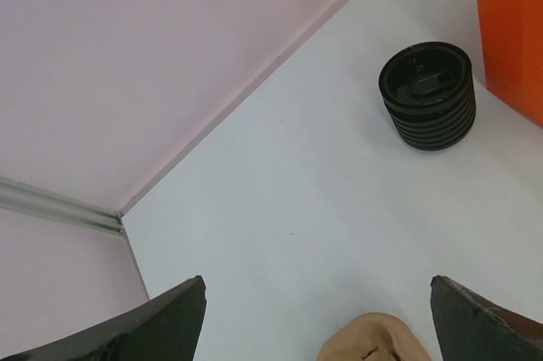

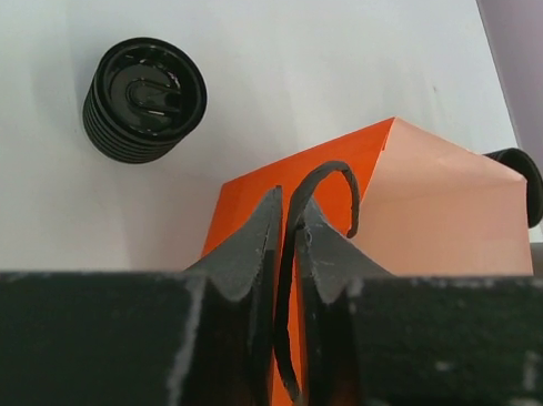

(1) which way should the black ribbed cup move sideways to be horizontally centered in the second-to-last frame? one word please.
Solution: left
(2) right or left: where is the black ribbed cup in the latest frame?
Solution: left
